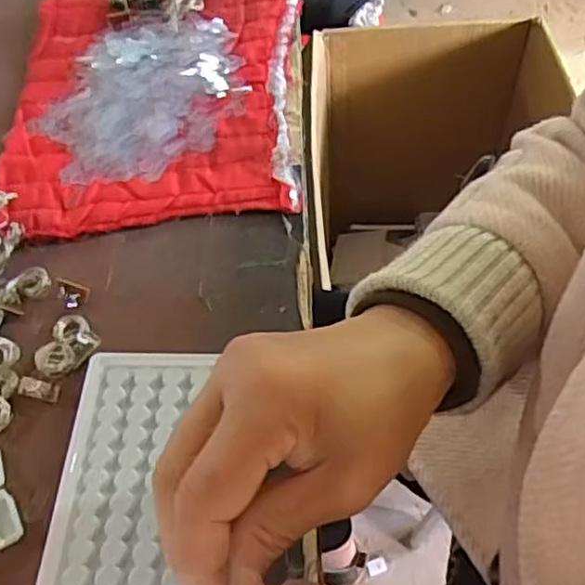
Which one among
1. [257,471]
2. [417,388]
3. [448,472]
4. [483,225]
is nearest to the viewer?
[257,471]

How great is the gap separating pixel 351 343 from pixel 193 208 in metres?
0.248

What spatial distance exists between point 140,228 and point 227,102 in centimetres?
13.2

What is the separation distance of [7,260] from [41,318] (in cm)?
4.6

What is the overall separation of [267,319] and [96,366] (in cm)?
10.6

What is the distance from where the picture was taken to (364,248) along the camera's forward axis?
119.1cm

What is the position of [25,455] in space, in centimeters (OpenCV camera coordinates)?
(-14.9, 9.0, 37.8)

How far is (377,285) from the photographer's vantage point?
0.941ft

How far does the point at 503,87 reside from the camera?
100.0 cm

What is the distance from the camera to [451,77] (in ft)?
3.224

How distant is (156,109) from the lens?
20.12 inches

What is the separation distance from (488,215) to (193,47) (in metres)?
0.343

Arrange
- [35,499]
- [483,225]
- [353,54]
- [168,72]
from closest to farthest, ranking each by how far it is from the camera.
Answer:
1. [483,225]
2. [35,499]
3. [168,72]
4. [353,54]

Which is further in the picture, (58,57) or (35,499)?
(58,57)

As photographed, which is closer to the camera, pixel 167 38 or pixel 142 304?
pixel 142 304

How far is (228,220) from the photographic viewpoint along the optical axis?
1.503 feet

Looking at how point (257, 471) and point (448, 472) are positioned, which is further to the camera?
point (448, 472)

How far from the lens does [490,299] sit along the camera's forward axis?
10.65 inches

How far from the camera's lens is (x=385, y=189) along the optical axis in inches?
46.26

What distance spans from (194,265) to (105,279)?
2.31 inches

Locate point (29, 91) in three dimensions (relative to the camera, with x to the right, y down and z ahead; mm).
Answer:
(-212, -162, 531)

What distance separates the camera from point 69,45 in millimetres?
562

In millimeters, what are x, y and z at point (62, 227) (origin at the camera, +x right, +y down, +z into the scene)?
(-157, -44, 454)
